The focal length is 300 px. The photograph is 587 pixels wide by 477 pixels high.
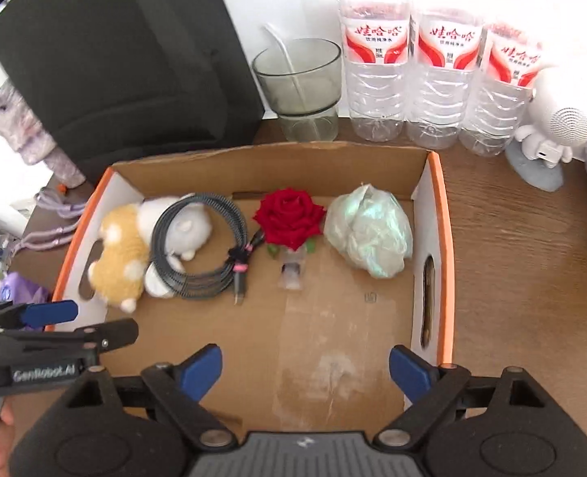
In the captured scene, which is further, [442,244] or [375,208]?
[375,208]

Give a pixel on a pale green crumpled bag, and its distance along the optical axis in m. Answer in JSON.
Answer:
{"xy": [367, 232], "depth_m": 0.209}

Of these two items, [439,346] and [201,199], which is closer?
[439,346]

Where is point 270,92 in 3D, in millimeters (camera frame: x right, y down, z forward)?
(-24, -143, 271)

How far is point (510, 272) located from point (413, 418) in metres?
0.237

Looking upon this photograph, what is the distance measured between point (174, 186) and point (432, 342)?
28.6 centimetres

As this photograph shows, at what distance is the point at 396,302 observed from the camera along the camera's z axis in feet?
0.761

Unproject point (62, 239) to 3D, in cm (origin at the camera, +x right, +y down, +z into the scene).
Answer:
(-34.4, -1.1, 35.7)

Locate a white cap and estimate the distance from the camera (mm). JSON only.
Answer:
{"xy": [156, 285], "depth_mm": 267}

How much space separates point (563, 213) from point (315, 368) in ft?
1.026

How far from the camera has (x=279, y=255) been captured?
0.885ft

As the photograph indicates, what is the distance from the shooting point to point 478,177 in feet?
0.902

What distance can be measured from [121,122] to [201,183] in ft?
0.386

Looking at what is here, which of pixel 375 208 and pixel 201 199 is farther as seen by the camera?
pixel 201 199

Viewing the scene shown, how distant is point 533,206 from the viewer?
247mm

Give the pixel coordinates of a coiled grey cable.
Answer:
[199,248]

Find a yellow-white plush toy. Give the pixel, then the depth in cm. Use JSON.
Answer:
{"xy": [118, 248], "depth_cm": 25.4}

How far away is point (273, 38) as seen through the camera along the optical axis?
27.7 centimetres

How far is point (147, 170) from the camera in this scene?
0.290 metres

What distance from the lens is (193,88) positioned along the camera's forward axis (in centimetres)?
22.7

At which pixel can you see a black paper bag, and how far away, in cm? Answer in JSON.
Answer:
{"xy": [114, 65], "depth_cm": 20.2}

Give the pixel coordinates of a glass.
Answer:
(301, 89)

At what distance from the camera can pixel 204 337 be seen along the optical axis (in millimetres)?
250
